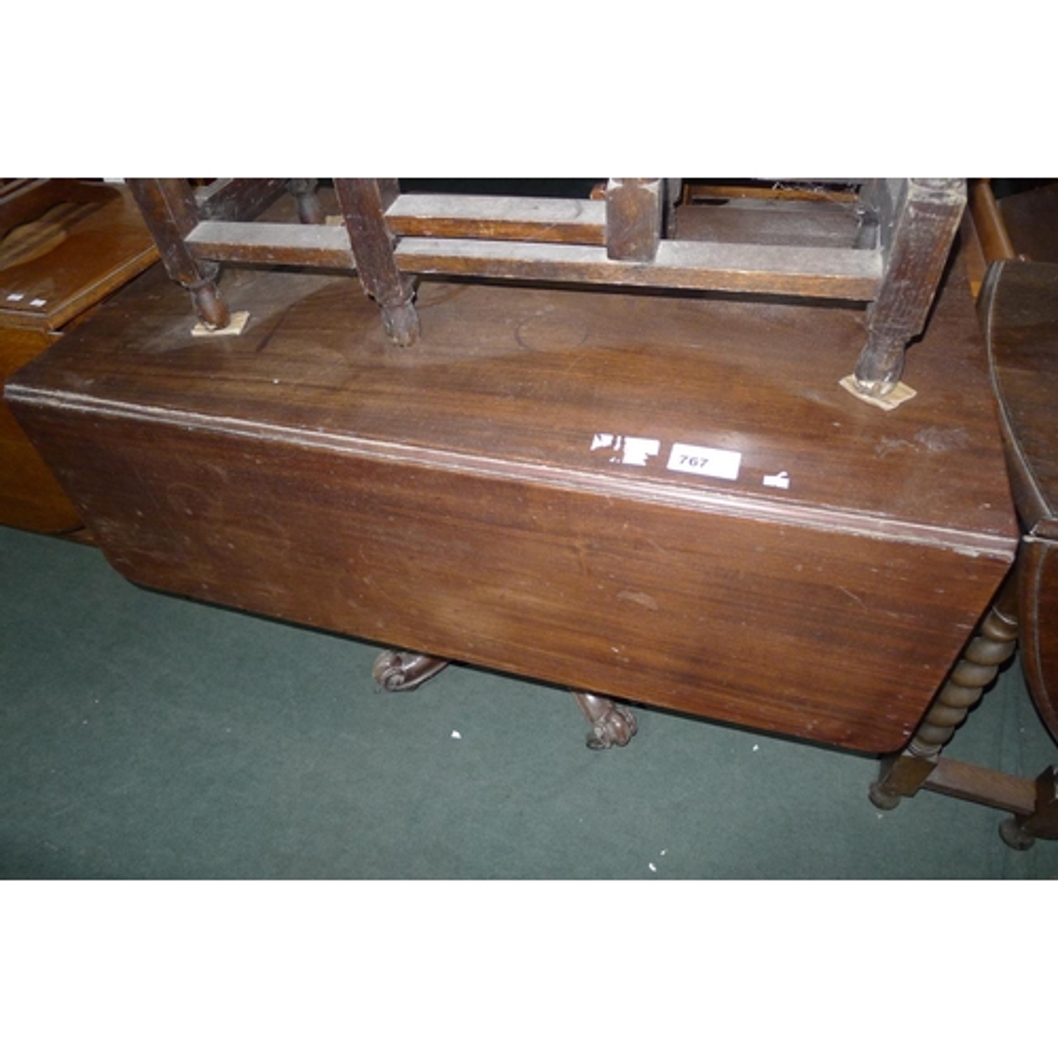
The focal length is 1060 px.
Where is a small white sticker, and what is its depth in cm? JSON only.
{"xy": [705, 462], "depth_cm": 103.4}
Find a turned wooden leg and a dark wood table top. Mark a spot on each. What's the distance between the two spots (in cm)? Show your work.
Turned wooden leg: at (953, 701), depth ≈ 126.7 cm
Dark wood table top: at (566, 405), depth ≈ 111.0 cm
Gap in the image plane ≈ 57.4 cm
Depth gap = 126.7 − 111.0 = 15.7 cm
Total distance = √(gap in the image plane² + depth gap²) = √(57.4² + 15.7²) = 59.5 cm
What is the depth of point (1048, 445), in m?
1.06
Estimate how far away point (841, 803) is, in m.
1.49
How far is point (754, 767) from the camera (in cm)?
153.8
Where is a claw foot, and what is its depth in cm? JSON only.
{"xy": [405, 669], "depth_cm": 163.3}
